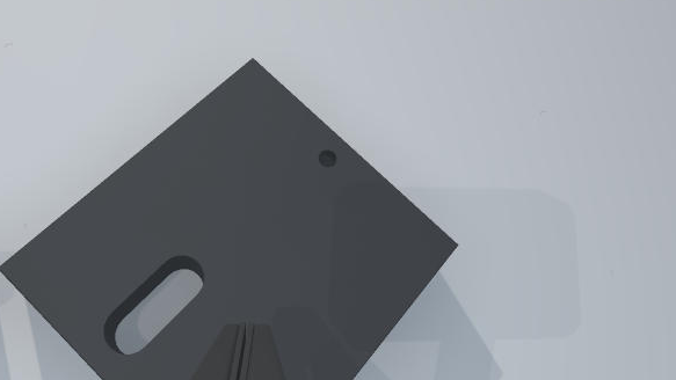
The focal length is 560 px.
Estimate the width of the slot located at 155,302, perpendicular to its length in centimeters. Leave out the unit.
1.6
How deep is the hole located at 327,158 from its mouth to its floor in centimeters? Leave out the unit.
0.6
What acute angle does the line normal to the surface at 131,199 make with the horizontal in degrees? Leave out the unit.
90
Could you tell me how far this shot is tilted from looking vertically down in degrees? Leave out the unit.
22
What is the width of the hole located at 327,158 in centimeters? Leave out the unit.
0.8
